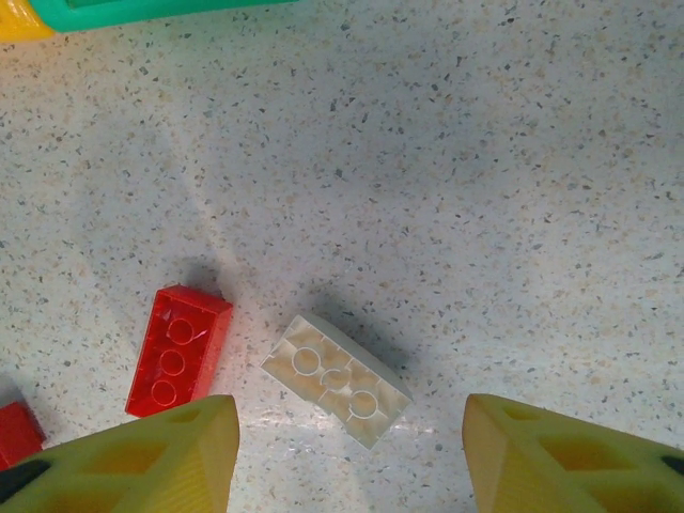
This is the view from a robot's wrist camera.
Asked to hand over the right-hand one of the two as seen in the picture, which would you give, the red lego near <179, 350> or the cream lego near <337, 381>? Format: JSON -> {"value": "the cream lego"}
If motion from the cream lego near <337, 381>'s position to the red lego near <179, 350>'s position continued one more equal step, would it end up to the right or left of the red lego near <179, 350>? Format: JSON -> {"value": "left"}
